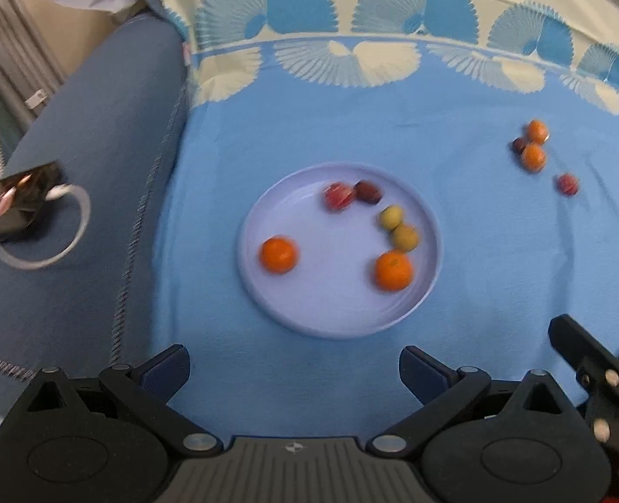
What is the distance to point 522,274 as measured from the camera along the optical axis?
299 mm

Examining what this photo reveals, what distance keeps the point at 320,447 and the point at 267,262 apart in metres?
0.26

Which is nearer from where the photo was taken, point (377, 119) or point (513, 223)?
point (513, 223)

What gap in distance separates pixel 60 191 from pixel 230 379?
22.5cm

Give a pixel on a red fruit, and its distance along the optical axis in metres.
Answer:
(567, 184), 0.335 metres

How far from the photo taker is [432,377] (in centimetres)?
10.4

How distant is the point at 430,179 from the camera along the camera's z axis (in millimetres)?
375

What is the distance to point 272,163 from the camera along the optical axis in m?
0.41

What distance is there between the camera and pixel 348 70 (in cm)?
50.4

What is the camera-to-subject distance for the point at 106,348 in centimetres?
23.0

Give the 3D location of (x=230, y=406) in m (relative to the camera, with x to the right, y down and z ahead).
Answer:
(-0.071, 0.139, 0.261)

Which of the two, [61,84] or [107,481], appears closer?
[107,481]

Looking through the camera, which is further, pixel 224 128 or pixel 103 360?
pixel 224 128

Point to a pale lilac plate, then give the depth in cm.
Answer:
(332, 315), 29.7 cm

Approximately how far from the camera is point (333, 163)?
363 mm

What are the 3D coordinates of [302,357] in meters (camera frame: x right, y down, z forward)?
(-0.006, 0.095, 0.281)

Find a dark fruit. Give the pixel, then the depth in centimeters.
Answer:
[368, 192], 34.6 centimeters

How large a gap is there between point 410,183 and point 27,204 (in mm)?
405

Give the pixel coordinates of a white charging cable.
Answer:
[68,245]

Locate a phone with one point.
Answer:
(7, 202)

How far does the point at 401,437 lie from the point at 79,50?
1080mm

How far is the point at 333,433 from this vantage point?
0.25 metres
